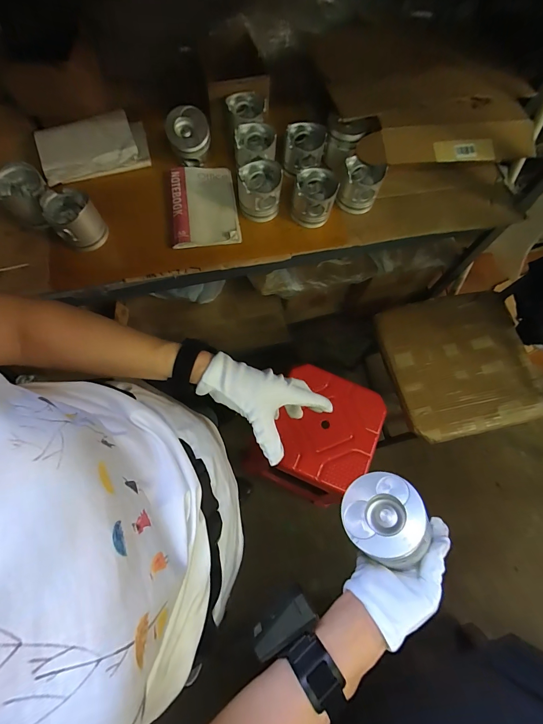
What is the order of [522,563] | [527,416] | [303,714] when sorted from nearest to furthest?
[303,714] → [527,416] → [522,563]

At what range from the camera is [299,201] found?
67.1 centimetres

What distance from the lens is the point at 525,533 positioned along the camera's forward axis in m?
1.192

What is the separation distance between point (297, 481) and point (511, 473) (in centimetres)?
85.5

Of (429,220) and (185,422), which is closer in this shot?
(185,422)

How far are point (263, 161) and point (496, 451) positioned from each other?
130.0cm

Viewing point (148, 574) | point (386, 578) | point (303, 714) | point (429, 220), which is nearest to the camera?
point (148, 574)

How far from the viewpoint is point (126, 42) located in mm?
755

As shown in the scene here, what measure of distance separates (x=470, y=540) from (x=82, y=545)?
1.456m

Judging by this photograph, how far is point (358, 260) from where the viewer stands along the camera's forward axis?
0.966 m

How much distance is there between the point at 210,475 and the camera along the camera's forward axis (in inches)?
14.05

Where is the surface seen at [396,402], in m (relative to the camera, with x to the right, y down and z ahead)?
(0.487, 0.158, 1.295)

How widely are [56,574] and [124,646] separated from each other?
5.2 centimetres

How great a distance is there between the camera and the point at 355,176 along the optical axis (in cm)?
73.7

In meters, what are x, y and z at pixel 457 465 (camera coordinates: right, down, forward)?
(0.735, 0.410, 1.310)

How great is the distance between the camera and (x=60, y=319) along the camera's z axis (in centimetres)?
32.3

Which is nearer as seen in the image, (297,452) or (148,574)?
(148,574)

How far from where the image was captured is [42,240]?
0.710m

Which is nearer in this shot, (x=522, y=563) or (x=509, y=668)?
(x=509, y=668)

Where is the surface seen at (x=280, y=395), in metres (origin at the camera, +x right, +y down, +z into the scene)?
(0.010, 0.040, 0.390)

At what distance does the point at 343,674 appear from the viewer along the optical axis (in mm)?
305

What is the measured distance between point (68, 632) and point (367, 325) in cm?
115.6

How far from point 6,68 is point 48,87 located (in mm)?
65
